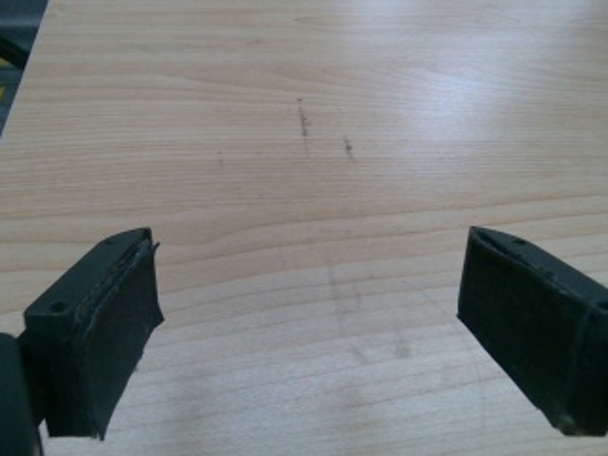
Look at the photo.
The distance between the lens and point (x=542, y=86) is 0.26 m.
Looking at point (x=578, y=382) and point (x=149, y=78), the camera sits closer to point (x=578, y=382).
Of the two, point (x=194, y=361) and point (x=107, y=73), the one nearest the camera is point (x=194, y=361).
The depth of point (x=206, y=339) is 0.15 m.
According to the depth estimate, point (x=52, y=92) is 0.21 m from the camera.
